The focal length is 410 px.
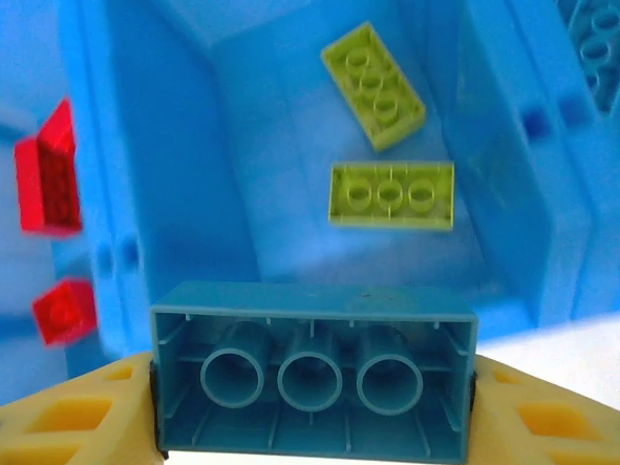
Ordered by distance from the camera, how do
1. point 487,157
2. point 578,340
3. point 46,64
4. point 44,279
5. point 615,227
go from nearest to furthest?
point 615,227, point 487,157, point 578,340, point 46,64, point 44,279

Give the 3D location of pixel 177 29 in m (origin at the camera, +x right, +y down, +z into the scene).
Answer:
(-0.076, -0.117, 0.235)

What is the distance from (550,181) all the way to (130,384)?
118 millimetres

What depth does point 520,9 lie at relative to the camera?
0.413 feet

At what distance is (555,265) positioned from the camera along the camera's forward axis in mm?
128

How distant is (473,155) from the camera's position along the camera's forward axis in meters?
0.18

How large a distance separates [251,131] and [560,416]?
230 millimetres

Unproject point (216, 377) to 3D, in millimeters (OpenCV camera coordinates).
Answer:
(-21, 32, 90)

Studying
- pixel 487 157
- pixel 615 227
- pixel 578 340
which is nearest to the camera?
pixel 615 227

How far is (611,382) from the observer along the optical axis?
200mm

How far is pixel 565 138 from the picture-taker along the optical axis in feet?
0.39

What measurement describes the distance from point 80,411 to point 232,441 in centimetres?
3.2

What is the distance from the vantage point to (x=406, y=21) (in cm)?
23.7

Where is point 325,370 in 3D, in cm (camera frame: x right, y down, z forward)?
(0.4, 3.2, 9.6)

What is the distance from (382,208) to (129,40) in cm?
14.4

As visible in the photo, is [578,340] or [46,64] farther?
[46,64]

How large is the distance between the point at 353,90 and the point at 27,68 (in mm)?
201

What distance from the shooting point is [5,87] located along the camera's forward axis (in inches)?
10.27

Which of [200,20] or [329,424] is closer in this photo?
[329,424]

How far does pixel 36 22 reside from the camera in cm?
22.3

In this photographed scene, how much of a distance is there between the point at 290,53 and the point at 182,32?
67 mm

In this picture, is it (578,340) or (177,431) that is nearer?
(177,431)

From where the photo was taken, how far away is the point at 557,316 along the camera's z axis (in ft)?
0.50
